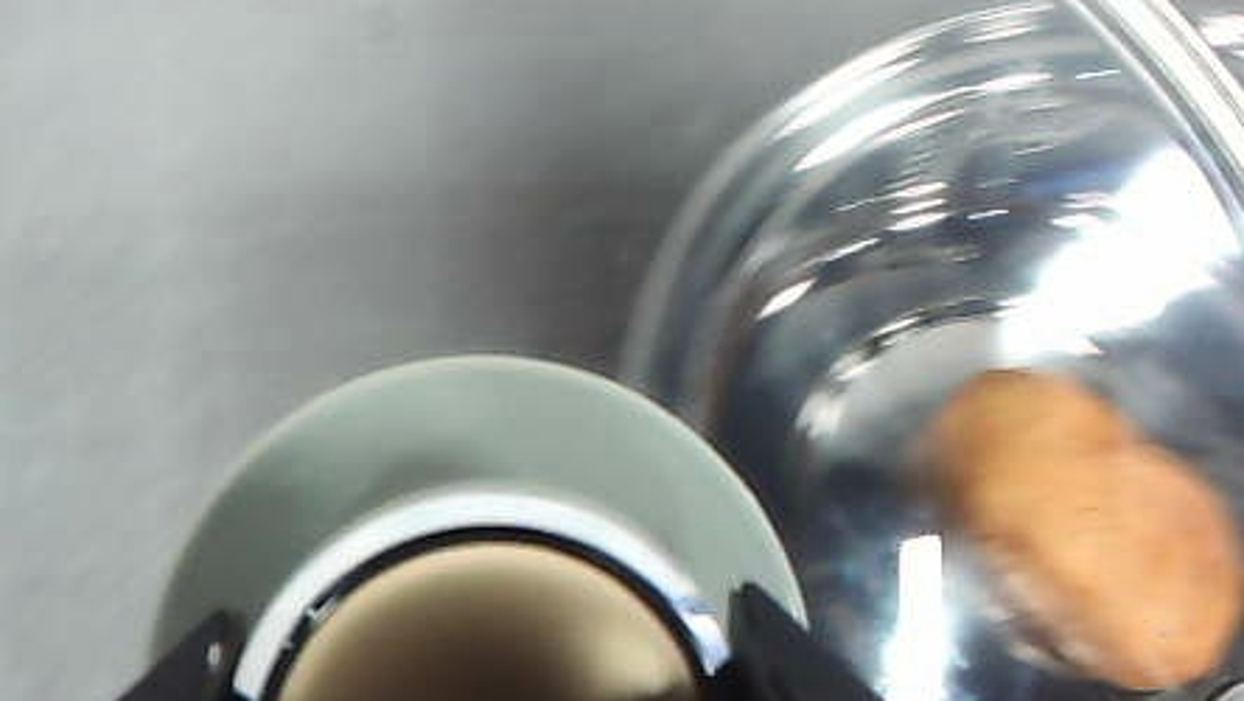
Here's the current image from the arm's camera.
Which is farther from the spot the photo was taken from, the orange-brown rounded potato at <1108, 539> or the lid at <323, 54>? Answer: lid
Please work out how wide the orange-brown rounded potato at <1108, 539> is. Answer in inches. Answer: 2.4
